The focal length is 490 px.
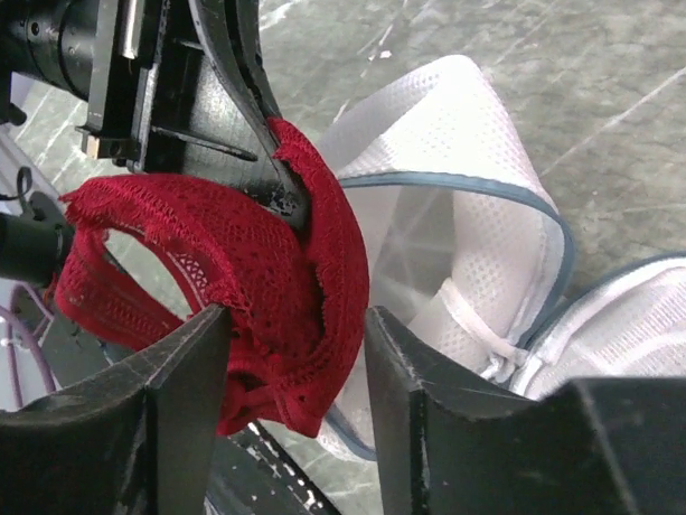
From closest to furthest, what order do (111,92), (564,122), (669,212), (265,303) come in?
1. (265,303)
2. (111,92)
3. (669,212)
4. (564,122)

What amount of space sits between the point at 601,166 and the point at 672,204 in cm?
3.6

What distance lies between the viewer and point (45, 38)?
21.7 cm

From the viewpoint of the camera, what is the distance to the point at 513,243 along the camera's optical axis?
8.86 inches

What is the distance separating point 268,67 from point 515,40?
0.635 ft

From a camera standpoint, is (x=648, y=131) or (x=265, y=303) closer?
(x=265, y=303)

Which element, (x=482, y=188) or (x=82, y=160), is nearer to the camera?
(x=482, y=188)

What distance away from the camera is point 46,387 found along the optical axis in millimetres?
447

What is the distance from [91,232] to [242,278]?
0.060 metres

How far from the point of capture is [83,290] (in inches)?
6.49

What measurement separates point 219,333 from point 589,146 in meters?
0.217

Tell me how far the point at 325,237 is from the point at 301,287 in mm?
20

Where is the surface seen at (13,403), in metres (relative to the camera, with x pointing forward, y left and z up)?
(0.479, 0.339, -0.150)

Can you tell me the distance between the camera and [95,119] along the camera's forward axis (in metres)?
0.204

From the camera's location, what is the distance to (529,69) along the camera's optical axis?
0.278 meters

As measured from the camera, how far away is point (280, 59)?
0.384m

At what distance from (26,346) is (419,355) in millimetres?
527

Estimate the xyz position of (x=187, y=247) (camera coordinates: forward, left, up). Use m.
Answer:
(0.150, 0.049, 0.003)

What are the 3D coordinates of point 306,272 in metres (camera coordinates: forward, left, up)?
(0.173, 0.013, -0.005)

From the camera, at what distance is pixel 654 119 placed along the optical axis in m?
0.241

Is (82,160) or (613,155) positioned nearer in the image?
(613,155)

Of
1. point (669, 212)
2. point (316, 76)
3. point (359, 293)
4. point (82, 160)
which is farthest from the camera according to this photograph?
point (82, 160)

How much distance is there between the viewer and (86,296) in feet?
0.542
